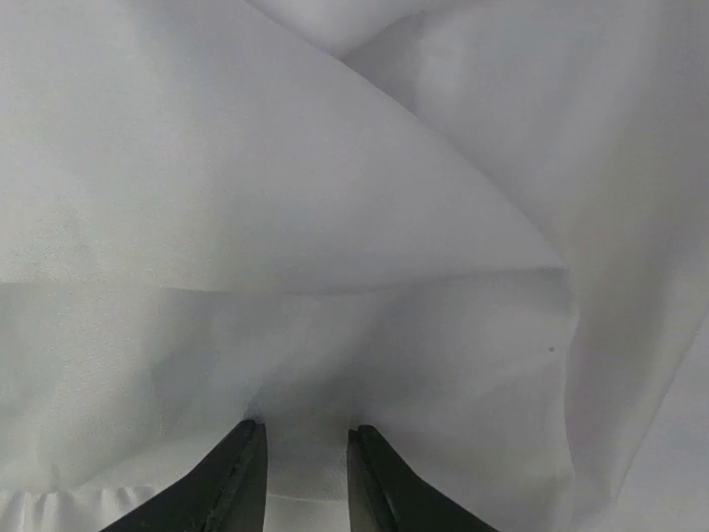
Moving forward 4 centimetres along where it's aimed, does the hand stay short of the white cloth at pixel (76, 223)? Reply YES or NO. NO
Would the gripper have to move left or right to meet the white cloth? With the gripper as reference, the white cloth sits to the left.
